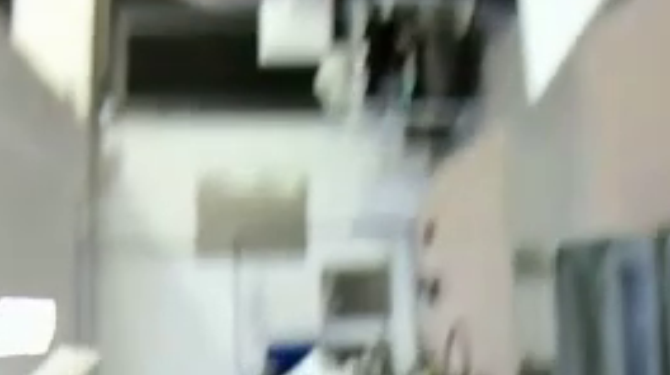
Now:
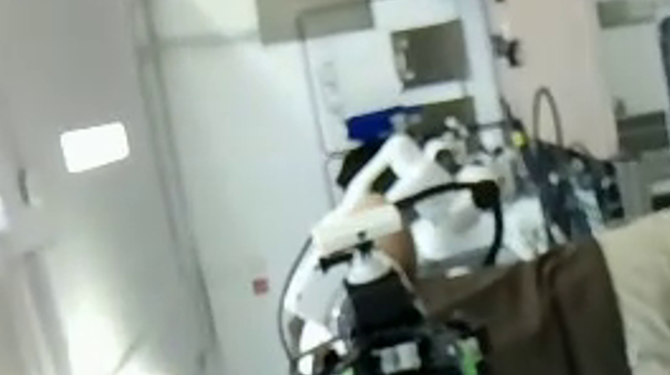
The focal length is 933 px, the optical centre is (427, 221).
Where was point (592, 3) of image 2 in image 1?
[510, 252]
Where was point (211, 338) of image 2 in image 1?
out of view
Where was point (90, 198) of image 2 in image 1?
out of view
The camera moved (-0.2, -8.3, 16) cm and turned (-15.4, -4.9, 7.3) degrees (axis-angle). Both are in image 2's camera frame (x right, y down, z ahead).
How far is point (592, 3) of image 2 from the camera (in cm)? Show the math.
Match in image 1: (510, 252)
Lens distortion: too large to triangulate
Depth by eye: about 188.8 cm
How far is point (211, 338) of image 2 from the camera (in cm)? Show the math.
Match in image 1: out of view, so can't triangulate
Depth by eye: about 587.6 cm
